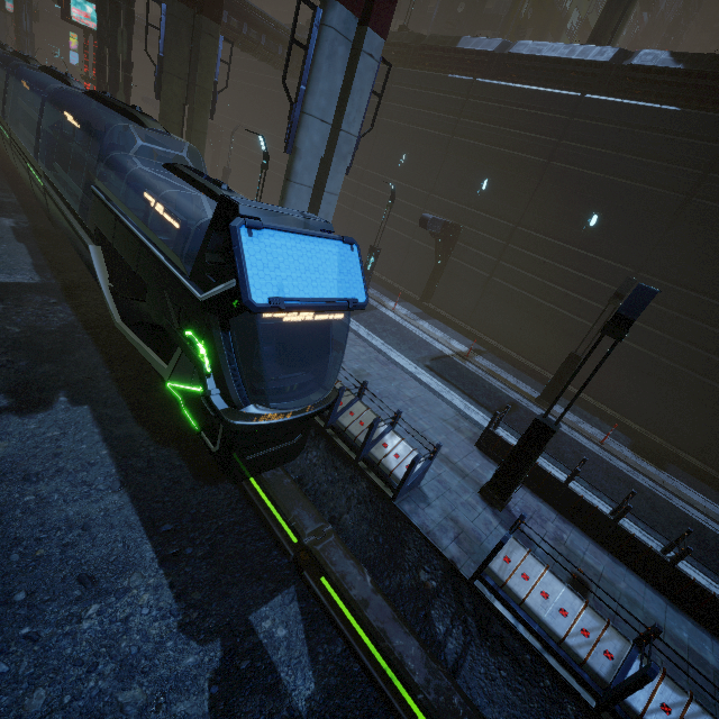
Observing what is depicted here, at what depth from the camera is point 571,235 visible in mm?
17562

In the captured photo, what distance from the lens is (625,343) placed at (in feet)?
54.0

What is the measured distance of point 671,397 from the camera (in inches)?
621

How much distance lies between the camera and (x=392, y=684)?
565 cm

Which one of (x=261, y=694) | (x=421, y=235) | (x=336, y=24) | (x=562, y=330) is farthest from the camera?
(x=421, y=235)

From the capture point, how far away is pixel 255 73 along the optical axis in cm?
3228

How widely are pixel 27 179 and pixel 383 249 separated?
19.0 m

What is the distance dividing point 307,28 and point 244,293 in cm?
3556

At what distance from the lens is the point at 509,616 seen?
629cm

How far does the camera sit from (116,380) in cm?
964

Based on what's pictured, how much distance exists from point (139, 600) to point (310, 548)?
2.75 metres

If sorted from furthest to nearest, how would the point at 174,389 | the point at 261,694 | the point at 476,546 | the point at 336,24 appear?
the point at 336,24 > the point at 174,389 > the point at 476,546 > the point at 261,694

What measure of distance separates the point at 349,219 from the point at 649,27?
5031cm

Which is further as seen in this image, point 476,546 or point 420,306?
point 420,306

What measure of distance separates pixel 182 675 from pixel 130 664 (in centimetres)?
73

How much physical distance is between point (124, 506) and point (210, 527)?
65.3 inches

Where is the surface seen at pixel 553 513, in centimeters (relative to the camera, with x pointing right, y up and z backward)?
(492, -392, -912)

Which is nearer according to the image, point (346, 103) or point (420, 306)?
point (346, 103)

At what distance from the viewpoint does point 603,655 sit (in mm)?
5754

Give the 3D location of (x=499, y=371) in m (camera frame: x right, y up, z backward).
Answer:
(6.49, -0.55, -16.67)

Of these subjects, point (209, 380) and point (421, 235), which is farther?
point (421, 235)

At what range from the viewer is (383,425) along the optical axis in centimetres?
828

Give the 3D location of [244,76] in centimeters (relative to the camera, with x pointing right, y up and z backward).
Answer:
(-1070, 2626, -3341)
